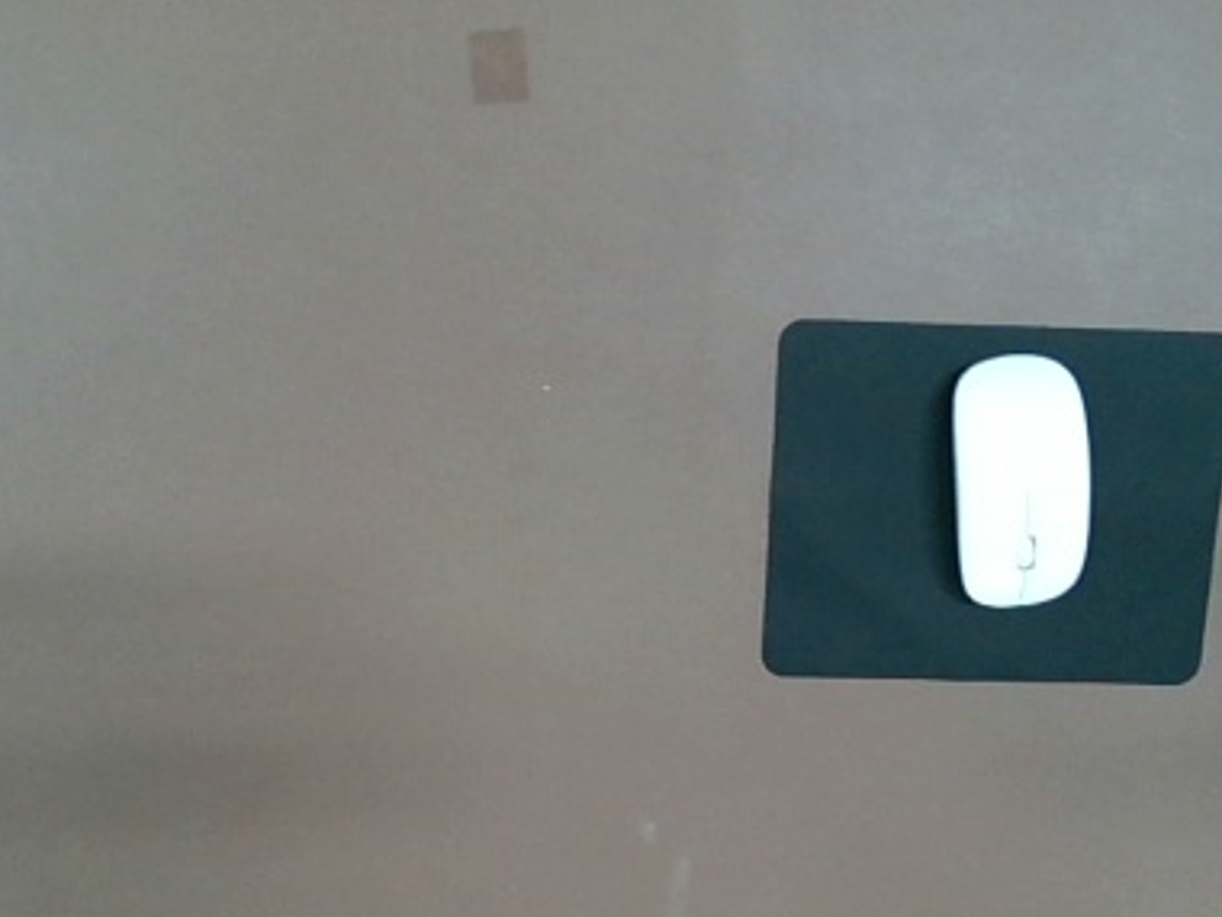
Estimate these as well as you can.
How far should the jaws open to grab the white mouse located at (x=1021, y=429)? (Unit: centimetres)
5.9 centimetres
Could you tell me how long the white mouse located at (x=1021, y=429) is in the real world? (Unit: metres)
0.110 metres
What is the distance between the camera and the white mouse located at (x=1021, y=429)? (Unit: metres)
0.543 metres
